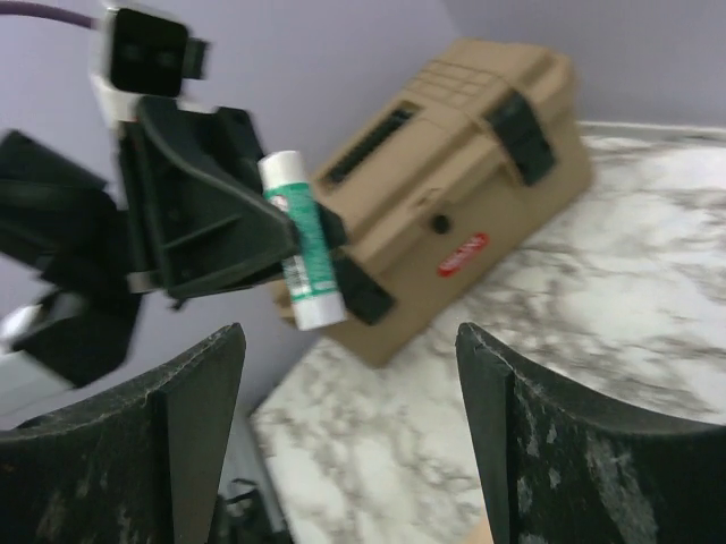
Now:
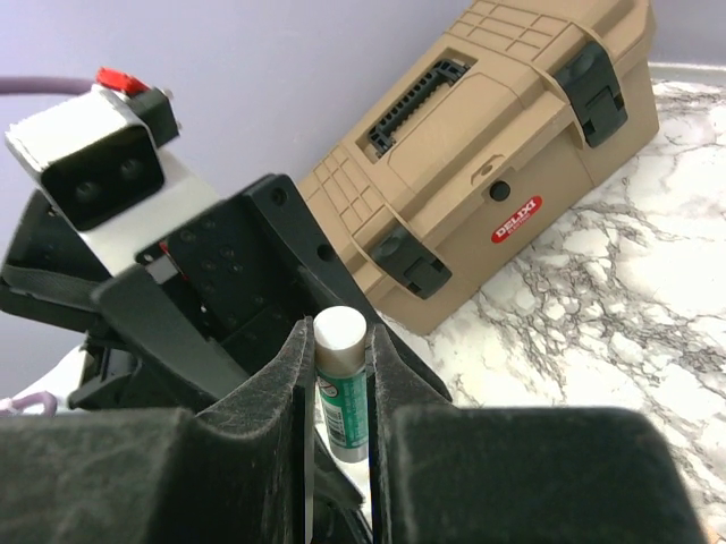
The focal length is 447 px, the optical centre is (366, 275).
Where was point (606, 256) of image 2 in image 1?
[545, 291]
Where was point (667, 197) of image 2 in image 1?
[602, 237]
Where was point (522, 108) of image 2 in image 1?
[457, 147]
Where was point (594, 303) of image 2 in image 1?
[531, 335]
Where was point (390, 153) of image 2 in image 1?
[342, 187]
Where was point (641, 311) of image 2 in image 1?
[573, 341]
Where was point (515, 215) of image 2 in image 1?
[458, 250]
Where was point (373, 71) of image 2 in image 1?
[341, 121]
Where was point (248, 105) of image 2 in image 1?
hidden
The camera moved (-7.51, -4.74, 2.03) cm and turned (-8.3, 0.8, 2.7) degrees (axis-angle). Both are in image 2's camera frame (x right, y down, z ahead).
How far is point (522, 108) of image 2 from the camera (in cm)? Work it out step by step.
Same point in image 1: (457, 147)
Lens distortion: small
With the camera's turn undone = (457, 147) rotated by (8.3, -0.8, -2.7) degrees = (447, 70)
Parallax in x = 447 − 522 = -75 px
Pixels from centre = 447 − 366 = 81 px
Depth = (focal length × move right − pixels from centre × move ahead) ÷ parallax = (447 × (-7.51) − 81 × 2.03) ÷ (-75) = (-3356.97 − 164.43) ÷ (-75) = -3521.4 ÷ (-75) = 47.0 cm
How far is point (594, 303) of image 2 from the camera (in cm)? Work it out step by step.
Same point in image 1: (531, 335)
Lens distortion: small
With the camera's turn undone = (531, 335) rotated by (8.3, -0.8, -2.7) degrees = (524, 262)
Parallax in x = 524 − 594 = -70 px
Pixels from centre = 524 − 366 = 158 px
Depth = (focal length × move right − pixels from centre × move ahead) ÷ parallax = (447 × (-7.51) − 158 × 2.03) ÷ (-70) = (-3356.97 − 320.74) ÷ (-70) = -3677.71 ÷ (-70) = 52.5 cm
